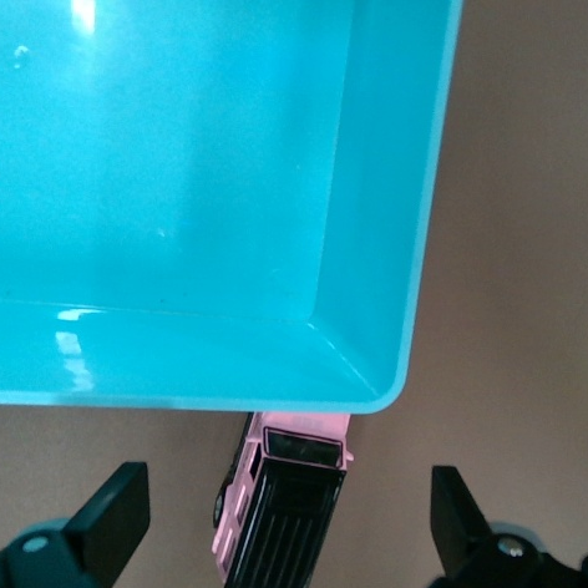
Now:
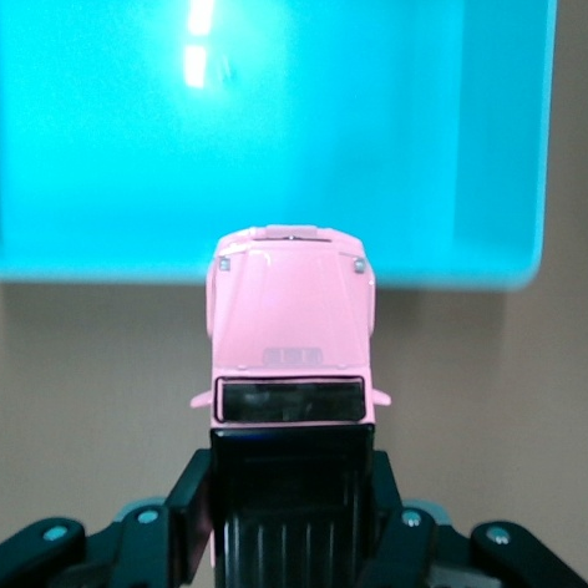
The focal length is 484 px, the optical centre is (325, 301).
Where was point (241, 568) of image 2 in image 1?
moved
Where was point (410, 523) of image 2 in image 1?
on the gripper
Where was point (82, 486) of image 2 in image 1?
out of view
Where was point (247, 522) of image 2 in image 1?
moved
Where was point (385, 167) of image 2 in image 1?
[238, 229]
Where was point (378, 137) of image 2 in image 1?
[232, 191]
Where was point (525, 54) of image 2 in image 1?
[409, 142]
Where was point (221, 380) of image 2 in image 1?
moved
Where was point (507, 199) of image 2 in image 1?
[372, 311]
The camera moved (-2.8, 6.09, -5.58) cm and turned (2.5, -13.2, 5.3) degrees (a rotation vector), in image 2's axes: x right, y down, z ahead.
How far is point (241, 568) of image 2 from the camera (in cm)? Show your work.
Match in image 1: it moved, so can't triangulate
Estimated depth ≈ 12.8 cm
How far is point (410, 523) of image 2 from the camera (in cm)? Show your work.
Match in image 1: it moves with the camera, so can't triangulate
Estimated depth ≈ 11.2 cm
